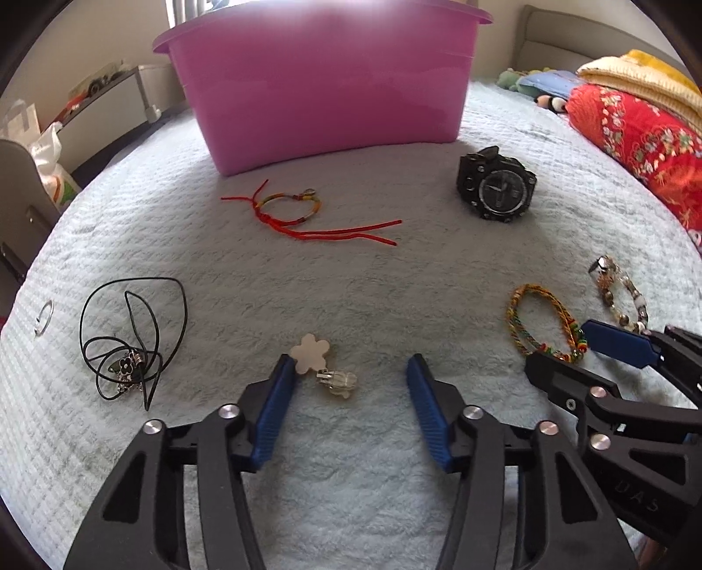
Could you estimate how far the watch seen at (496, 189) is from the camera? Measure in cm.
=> ~16.9 cm
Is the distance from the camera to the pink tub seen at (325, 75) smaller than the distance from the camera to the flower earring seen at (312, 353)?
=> no
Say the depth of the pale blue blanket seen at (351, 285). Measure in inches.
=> ~5.7 in
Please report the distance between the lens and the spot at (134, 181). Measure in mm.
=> ~321 mm
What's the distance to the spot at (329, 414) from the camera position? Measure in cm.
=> ~10.3 cm
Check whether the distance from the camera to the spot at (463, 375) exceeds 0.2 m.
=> no
